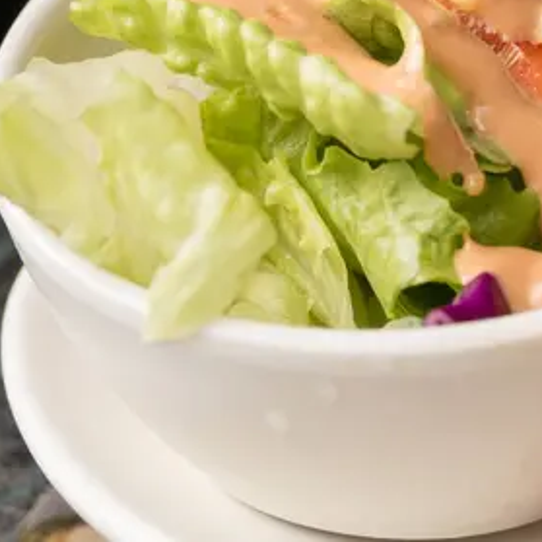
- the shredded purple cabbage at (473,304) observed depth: 30.1 cm
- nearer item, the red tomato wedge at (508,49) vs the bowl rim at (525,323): the bowl rim
